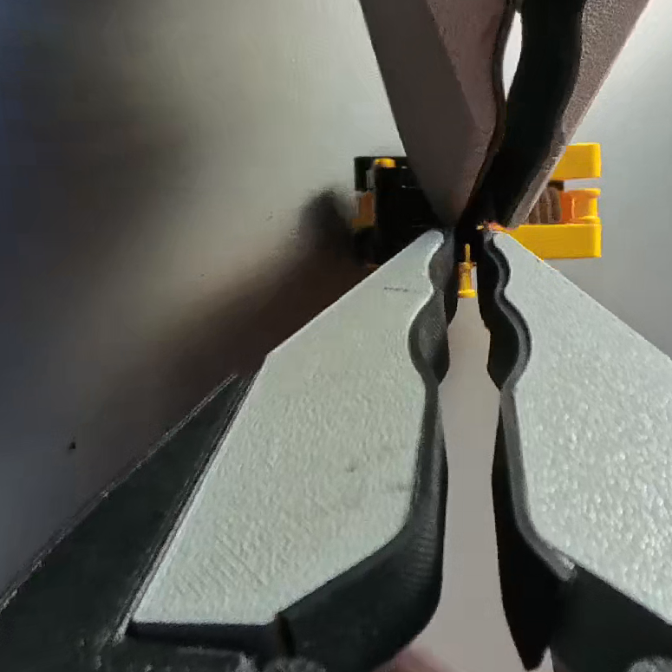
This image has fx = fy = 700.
How far off is the surface at (51,658) from whoever took this picture?
Answer:
3 inches.
Give me the depth of the surface at (209,47).
Answer:
6 inches.
The surface at (296,530) from the surface at (165,324), distance?
Answer:
3 inches.
How much further away from here is the surface at (387,333) than the surface at (296,530)?
Answer:
1 inch.
Which is closest to the camera between the surface at (647,216) and the surface at (165,324)?
Answer:
The surface at (165,324).
The surface at (139,129) and the surface at (647,216): distance?
Answer:
6 inches.
What distance separates the surface at (139,129) from the camera?
Answer:
6 inches.
Report the point-to-point distance between the surface at (209,47) and the surface at (387,333).
Answer:
4 inches.
